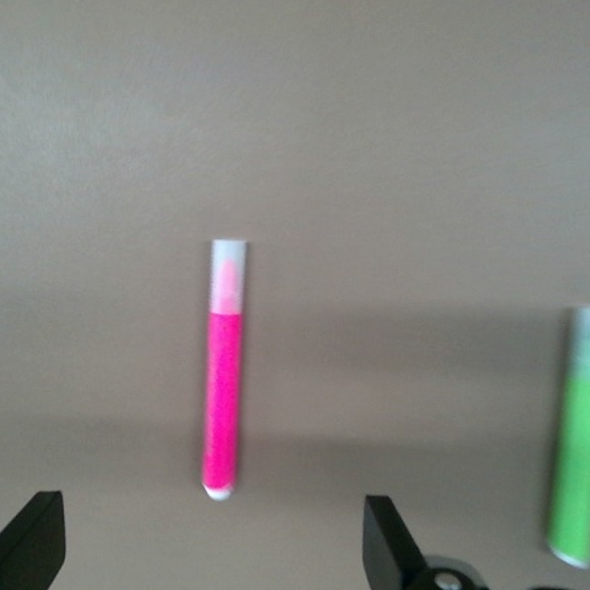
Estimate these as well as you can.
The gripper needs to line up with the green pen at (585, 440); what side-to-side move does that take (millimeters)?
right 174mm
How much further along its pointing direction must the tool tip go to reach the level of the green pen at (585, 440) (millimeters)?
83mm
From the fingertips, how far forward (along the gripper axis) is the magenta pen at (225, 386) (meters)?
0.097m
